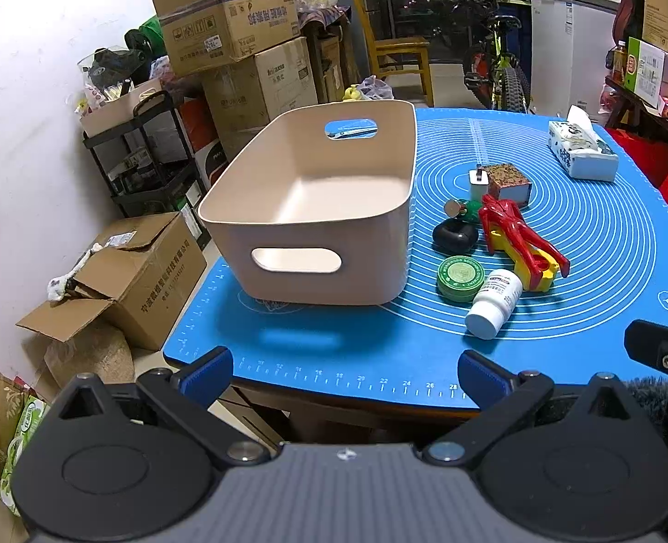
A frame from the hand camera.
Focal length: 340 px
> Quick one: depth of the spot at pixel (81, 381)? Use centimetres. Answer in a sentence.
I'd say 7.5 cm.
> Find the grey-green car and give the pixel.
This photo doesn't show any grey-green car.
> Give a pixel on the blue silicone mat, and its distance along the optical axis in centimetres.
(623, 245), 32.4 cm
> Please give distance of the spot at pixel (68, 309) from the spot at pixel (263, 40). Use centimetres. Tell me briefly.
Close to 101.3 cm.
